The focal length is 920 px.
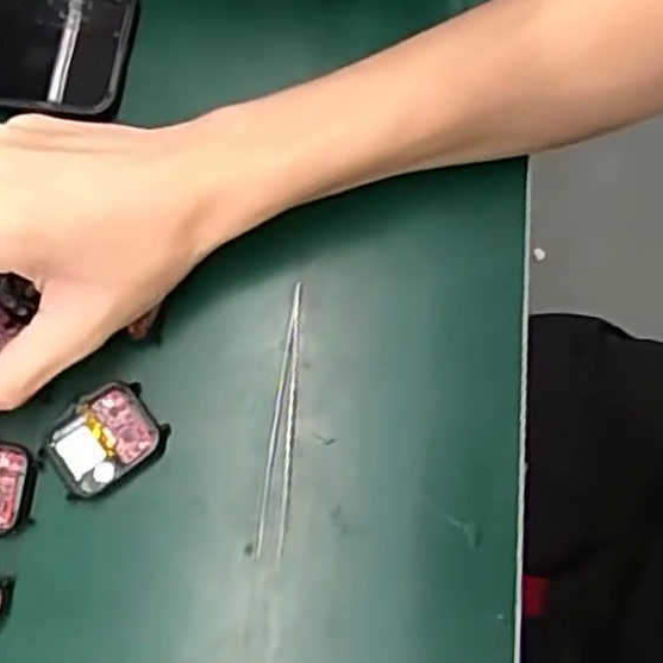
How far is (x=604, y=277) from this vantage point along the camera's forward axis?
0.590 metres

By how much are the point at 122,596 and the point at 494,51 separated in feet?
0.882

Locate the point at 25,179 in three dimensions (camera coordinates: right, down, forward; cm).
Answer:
(-11.6, -5.8, 34.4)

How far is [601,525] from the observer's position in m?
0.579

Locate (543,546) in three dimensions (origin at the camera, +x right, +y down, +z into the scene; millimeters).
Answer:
(142, 144, 627)

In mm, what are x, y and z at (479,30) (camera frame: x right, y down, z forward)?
(63, -129, 385)

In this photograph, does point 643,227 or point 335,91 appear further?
point 643,227

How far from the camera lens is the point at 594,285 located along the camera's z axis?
59.3 cm

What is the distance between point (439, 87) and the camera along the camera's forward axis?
1.251 feet

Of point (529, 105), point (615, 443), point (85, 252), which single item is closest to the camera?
point (85, 252)

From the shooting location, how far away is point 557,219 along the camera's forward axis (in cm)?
57.0

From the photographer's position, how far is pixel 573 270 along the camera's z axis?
0.589 m

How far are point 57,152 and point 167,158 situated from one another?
43 mm

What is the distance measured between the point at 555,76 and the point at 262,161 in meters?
0.129

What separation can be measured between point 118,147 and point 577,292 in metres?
0.338

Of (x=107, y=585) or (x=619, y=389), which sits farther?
(x=619, y=389)

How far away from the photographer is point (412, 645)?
371 millimetres

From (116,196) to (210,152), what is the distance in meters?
0.043

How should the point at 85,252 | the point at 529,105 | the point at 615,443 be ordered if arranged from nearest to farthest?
the point at 85,252, the point at 529,105, the point at 615,443

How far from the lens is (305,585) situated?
0.378 m

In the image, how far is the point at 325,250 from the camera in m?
0.410

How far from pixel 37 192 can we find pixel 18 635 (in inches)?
6.83

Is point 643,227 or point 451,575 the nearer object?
point 451,575
